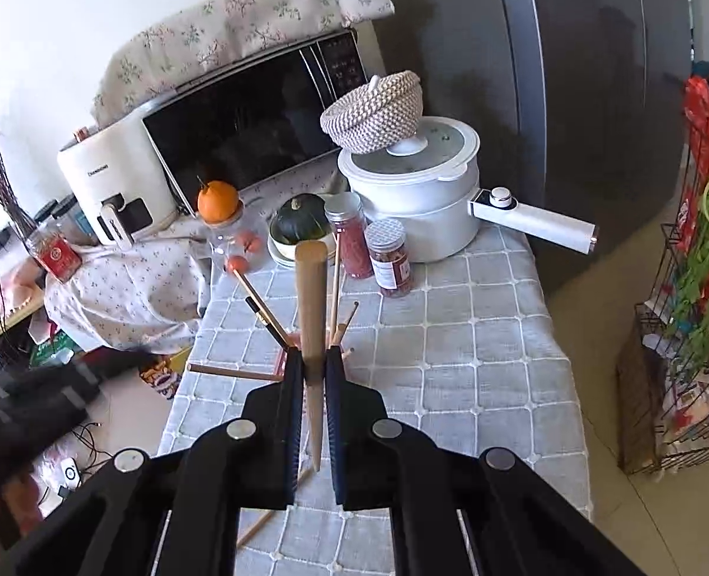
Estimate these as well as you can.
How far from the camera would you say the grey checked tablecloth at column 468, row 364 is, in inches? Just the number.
18.8
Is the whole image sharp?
No, the dark shape at the left edge is blurred.
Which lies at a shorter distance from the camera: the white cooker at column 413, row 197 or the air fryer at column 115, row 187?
white cooker
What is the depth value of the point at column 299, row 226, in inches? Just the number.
25.3
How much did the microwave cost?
I can't tell its price from the photo.
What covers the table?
A grey checked tablecloth
